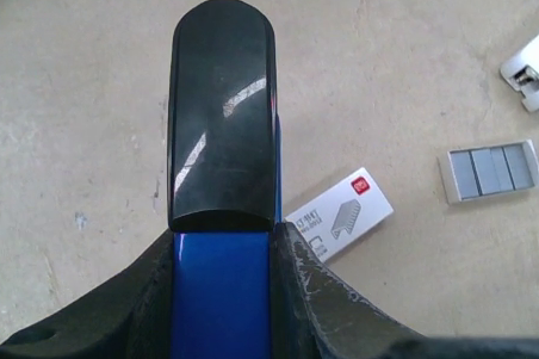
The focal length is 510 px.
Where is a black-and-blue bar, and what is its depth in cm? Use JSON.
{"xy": [222, 111], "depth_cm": 12.6}
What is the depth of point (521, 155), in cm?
31.3
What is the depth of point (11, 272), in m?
0.264
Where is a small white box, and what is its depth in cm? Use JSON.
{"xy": [341, 214], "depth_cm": 27.8}
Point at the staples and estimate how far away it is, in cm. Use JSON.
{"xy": [489, 172], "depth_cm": 29.9}
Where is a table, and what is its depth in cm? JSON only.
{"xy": [45, 154], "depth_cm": 28.2}
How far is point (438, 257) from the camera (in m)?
0.295
